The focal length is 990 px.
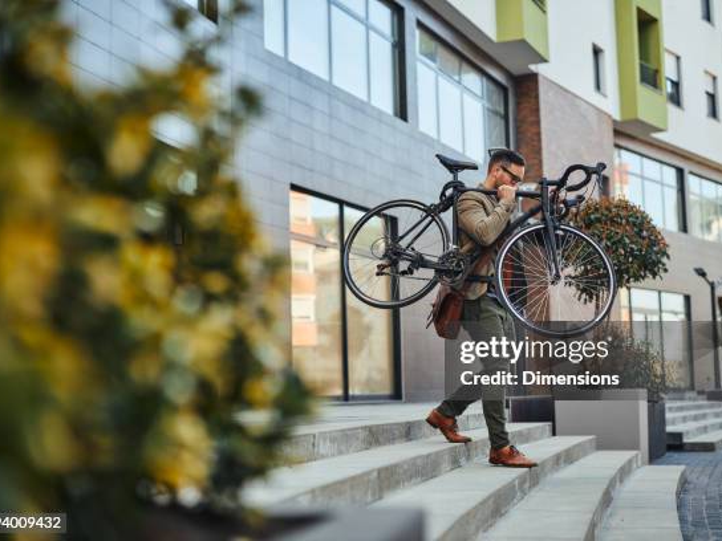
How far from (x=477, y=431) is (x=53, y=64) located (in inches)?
311

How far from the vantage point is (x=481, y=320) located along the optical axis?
21.4 feet

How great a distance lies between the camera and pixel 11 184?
2.83 feet

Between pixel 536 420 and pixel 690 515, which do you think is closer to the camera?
pixel 690 515

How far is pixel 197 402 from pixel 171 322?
31 cm

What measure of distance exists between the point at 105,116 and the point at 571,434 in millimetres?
11985

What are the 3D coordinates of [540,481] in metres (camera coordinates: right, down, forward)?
(1.37, 1.61, 7.52)

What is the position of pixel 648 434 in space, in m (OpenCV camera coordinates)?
(3.79, 2.16, 13.02)

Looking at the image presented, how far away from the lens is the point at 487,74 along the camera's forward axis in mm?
20863

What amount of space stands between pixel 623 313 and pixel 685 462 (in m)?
13.3

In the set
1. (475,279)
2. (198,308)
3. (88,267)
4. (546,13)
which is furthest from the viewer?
(546,13)

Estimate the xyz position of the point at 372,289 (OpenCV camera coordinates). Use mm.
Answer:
(105, 179, 9203)

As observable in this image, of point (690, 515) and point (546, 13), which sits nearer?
point (690, 515)

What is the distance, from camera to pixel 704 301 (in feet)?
99.9

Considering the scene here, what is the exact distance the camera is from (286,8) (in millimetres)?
13535

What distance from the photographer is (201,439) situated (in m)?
1.25

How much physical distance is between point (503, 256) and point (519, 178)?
585 mm

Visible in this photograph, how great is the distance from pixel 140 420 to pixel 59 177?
11.2 inches

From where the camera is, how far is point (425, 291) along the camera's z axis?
7308 mm

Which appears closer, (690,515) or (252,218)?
(252,218)

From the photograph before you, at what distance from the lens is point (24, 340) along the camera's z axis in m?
0.92

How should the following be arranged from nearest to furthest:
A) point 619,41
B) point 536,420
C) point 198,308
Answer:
point 198,308 < point 536,420 < point 619,41

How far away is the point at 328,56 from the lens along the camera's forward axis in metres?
14.8
